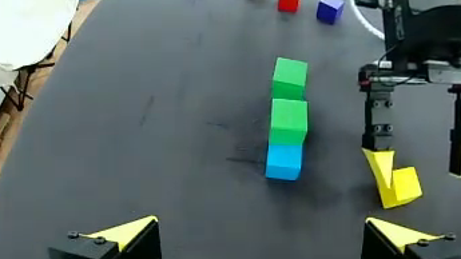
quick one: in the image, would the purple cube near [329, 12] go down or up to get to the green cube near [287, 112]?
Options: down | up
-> down
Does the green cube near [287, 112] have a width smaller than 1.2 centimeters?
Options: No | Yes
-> No
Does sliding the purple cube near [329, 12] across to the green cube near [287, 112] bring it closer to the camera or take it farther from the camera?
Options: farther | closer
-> closer
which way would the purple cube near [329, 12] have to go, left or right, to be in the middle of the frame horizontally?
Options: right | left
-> left
